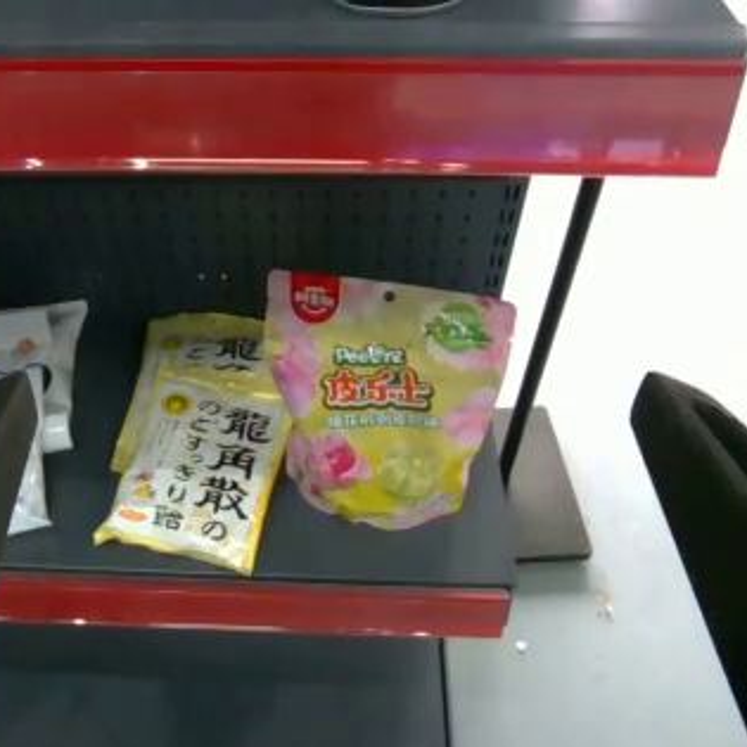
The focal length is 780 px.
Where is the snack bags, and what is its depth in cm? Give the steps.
Pixel: (214, 451)
Edges: (137, 449), (273, 484)
Size in the image = sqrt((273 - 137)**2 + (484 - 449)**2) = 140 px
Actual size ~ 12.0 cm
Distance = focal length * actual size / size in the image = 780 * 12.0 / 140 = 66.9 cm
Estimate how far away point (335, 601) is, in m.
0.622
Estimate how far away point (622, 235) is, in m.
1.554
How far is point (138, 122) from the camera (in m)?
0.287
